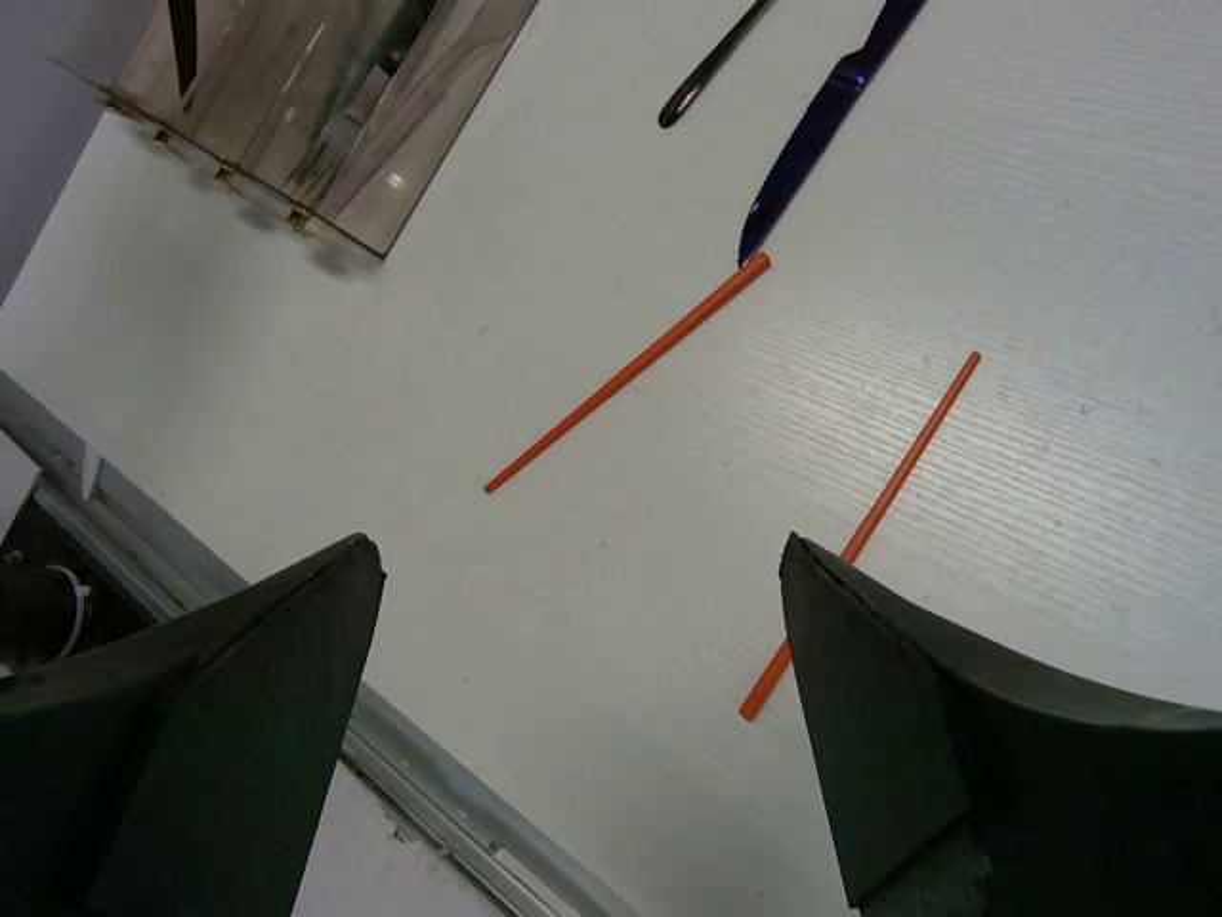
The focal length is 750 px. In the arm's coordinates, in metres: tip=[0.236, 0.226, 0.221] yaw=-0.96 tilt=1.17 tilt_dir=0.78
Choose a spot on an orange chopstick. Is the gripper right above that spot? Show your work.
Orange chopstick: pixel (770, 679)
Where the gripper would land: (773, 613)
Error right in the image ≈ -0.003 m
Error up in the image ≈ -0.029 m
Image right, in the arm's axes = (cos(yaw), sin(yaw)) = (cos(-0.96), sin(-0.96)) = (0.574, -0.819)
Image up, in the arm's axes = (-sin(yaw), cos(yaw)) = (0.819, 0.574)
Move = error right × image right + error up × image up = -0.003 × (0.574, -0.819) + (-0.029) × (0.819, 0.574) = (-0.025, -0.014) m
New position = tip + move = (0.236, 0.226) + (-0.025, -0.014) = (0.211, 0.212) m
Length of the move = √((-0.025)² + (-0.014)²) = 0.029 m
Lined up (within 0.02 m)? 0.029 ≥ 0.02, so no
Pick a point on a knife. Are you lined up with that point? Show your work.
Knife: pixel (854, 67)
Where the gripper would land: (773, 613)
Error right in the image ≈ 0.056 m
Error up in the image ≈ 0.263 m
Image right, in the arm's axes = (cos(yaw), sin(yaw)) = (cos(-0.96), sin(-0.96)) = (0.574, -0.819)
Image up, in the arm's axes = (-sin(yaw), cos(yaw)) = (0.819, 0.574)
Move = error right × image right + error up × image up = 0.056 × (0.574, -0.819) + 0.263 × (0.819, 0.574) = (0.248, 0.105) m
New position = tip + move = (0.236, 0.226) + (0.248, 0.105) = (0.484, 0.331) m
Length of the move = √(0.248² + 0.105²) = 0.269 m
Lined up (within 0.02 m)? 0.269 ≥ 0.02, so no
